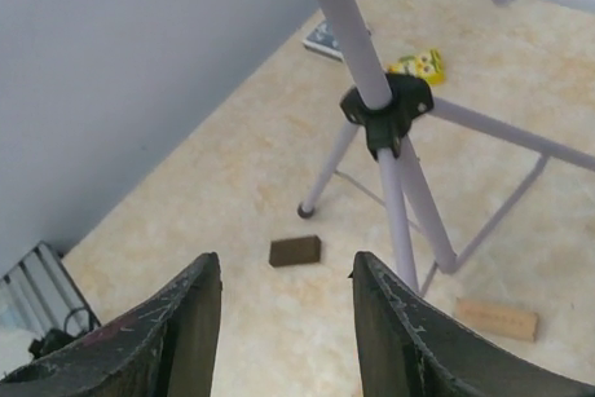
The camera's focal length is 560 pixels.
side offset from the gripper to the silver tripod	right by 57 millimeters
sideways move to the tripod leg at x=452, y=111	right by 111 millimeters
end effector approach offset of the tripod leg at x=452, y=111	214 millimeters
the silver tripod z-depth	357 millimeters
